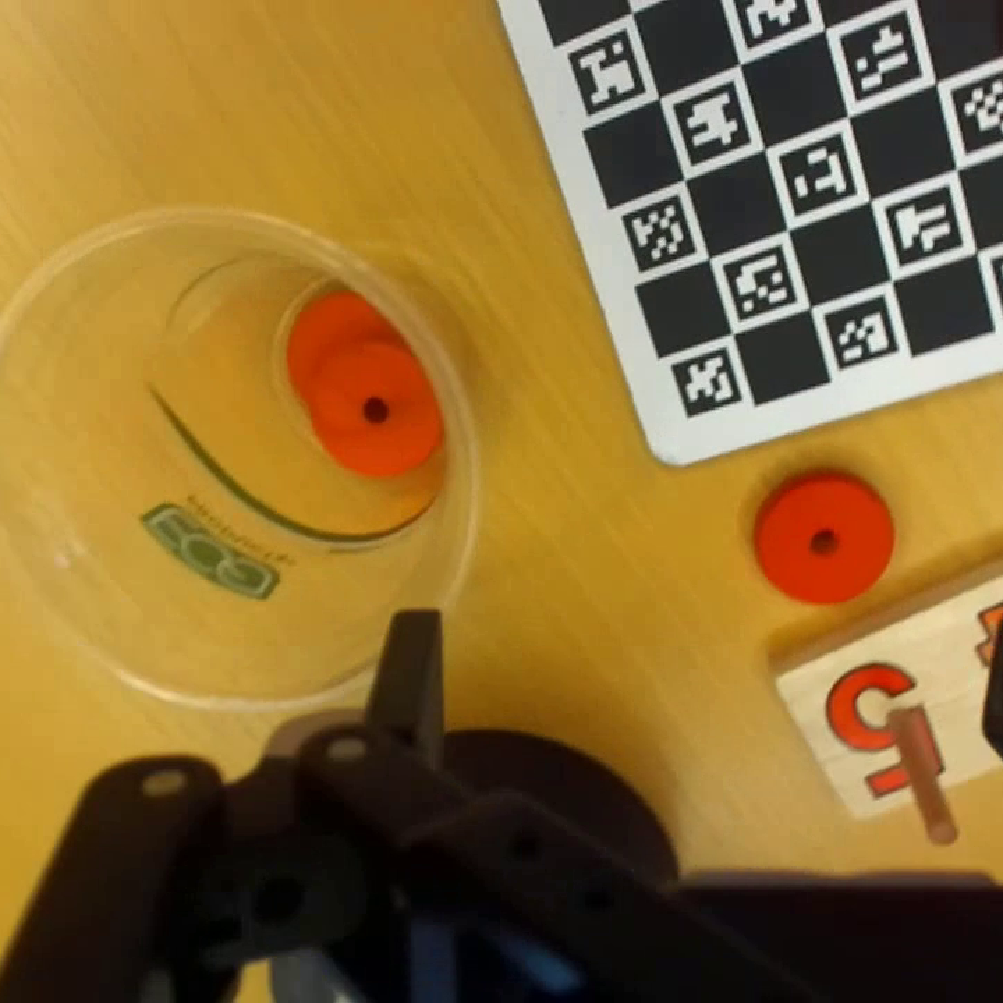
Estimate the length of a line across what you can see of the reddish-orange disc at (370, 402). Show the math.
Real span ≈ 3.6 cm
Edges: (349, 345), (397, 474)
Apparent span = √((397 - 349)² + (474 - 345)²) = 138 px
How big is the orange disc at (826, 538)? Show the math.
Real span ≈ 3.6 cm
Edges: (755, 538), (893, 538)
Apparent span = 893 - 755 = 138 px
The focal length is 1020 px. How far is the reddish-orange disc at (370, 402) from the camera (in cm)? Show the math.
Distance from the camera = focal length · real span / apparent span = 1020 · 3.6 / 138 = 26.6 cm
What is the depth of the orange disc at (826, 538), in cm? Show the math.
Distance from the camera = focal length · real span / apparent span = 1020 · 3.6 / 138 = 26.6 cm
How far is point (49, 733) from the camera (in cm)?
34.0
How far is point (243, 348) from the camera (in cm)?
28.8
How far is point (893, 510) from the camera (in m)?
0.280
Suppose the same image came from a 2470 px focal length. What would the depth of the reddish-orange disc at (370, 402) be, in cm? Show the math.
Distance from the camera = focal length · real span / apparent span = 2470 · 3.6 / 138 = 64.4 cm
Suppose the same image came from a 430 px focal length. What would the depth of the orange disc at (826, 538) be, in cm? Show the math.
Distance from the camera = focal length · real span / apparent span = 430 · 3.6 / 138 = 11.2 cm
